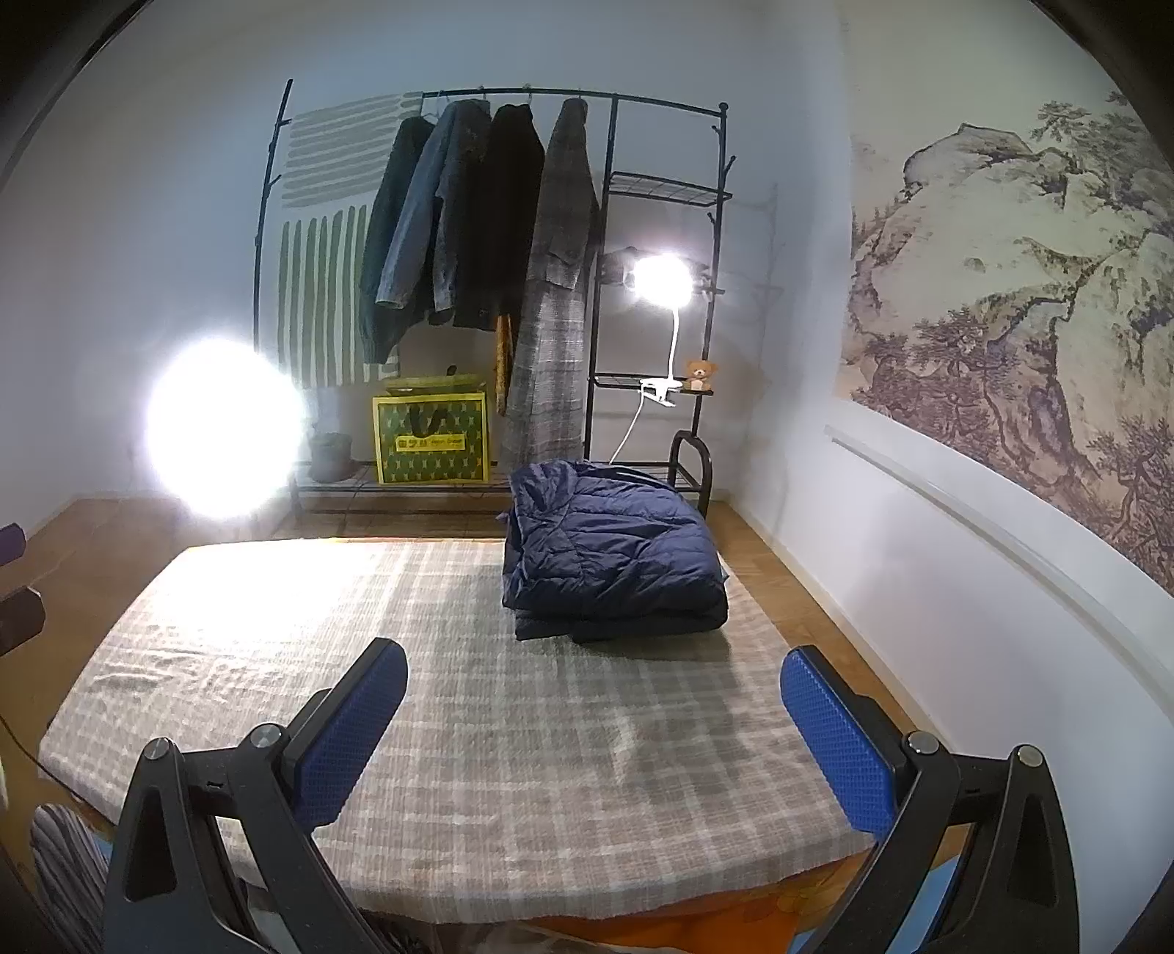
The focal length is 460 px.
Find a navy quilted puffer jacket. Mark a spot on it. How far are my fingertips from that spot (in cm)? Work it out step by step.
Where the fingertips would meet: at (594, 631), depth ≈ 12.9 cm
Navy quilted puffer jacket: at (613, 551), depth ≈ 60.1 cm
Forward = object depth − fingertip depth = 60.1 − 12.9 = 47.2 cm
Right of the fingertips ≈ 2.9 cm
Down from the fingertips ≈ 2.3 cm
Straight-line distance = √(forward² + right² + down²) = √(47.2² + 2.9² + 2.3²) = 47.3 cm
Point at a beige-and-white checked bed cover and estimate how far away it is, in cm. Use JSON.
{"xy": [417, 659], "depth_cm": 54.1}
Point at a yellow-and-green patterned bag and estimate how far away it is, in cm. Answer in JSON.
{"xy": [431, 438], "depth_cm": 122.4}
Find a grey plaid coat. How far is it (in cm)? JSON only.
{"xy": [555, 293], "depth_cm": 101.0}
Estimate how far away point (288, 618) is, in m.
0.563
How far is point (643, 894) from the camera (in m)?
0.291
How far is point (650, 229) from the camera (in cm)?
128.1
